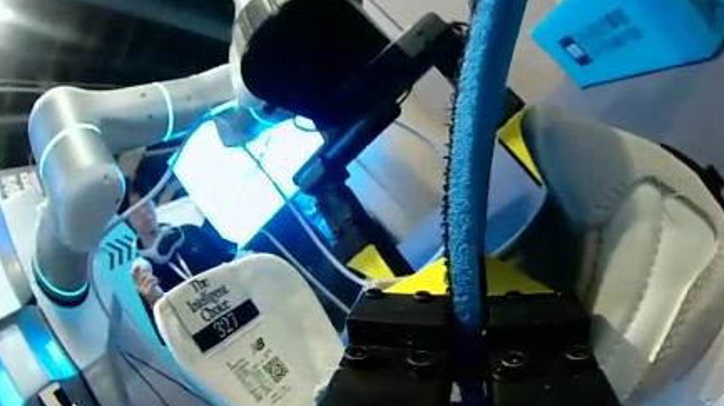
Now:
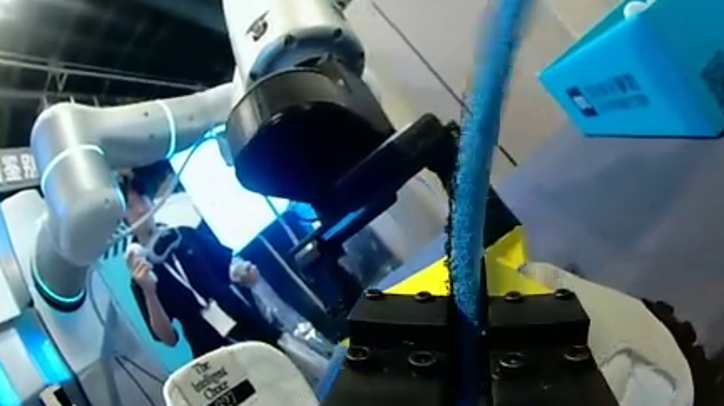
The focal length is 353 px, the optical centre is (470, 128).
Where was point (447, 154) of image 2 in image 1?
[451, 49]
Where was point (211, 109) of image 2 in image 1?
[208, 90]
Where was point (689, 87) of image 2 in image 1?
[678, 11]
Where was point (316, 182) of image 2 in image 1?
[320, 91]
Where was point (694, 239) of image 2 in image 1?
[704, 143]
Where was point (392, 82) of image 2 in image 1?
hidden
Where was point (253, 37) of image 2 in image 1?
out of view
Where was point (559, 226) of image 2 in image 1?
hidden
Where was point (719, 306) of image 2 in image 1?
out of view
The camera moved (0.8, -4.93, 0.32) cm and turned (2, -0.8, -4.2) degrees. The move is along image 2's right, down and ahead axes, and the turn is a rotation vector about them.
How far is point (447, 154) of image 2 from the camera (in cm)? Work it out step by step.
In image 1: (451, 49)
Lens distortion: small
With the camera's turn undone = (451, 49) rotated by (-2, 0.8, 4.2) degrees = (461, 61)
Parallax in y = 61 − 154 = -93 px
Pixels from centre = 61 − 128 = -67 px
Depth = (focal length × move down − pixels from centre × move ahead) ÷ parallax = (353 × (-4.93) − (-67) × 0.32) ÷ (-93) = (-1740.29 − (-21.44)) ÷ (-93) = -1718.85 ÷ (-93) = 18.5 cm
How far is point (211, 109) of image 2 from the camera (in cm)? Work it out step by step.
In image 1: (208, 90)
Lens distortion: too large to triangulate
Depth ≈ 51.7 cm
